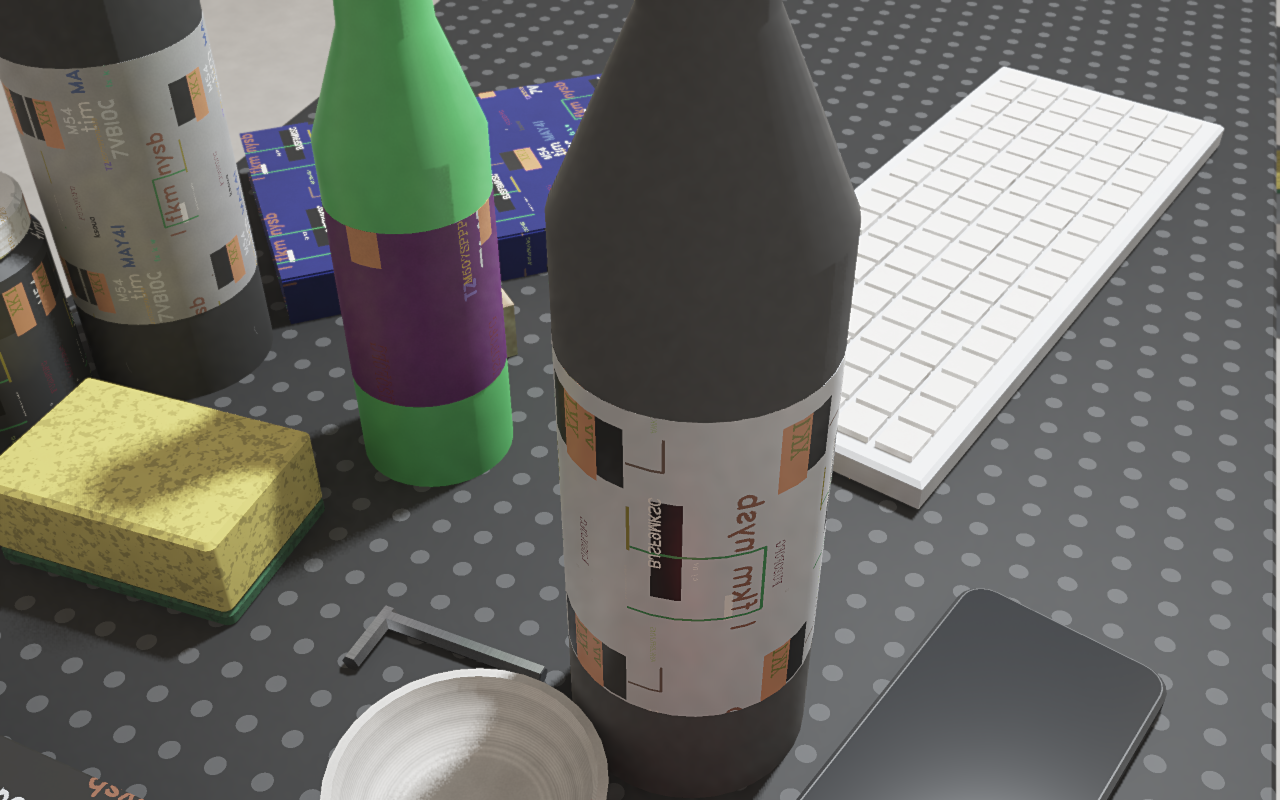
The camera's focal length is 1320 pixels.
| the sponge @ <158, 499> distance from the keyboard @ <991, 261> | 37 centimeters |
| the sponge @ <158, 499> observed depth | 45 centimeters |
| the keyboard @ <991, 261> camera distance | 61 centimeters |
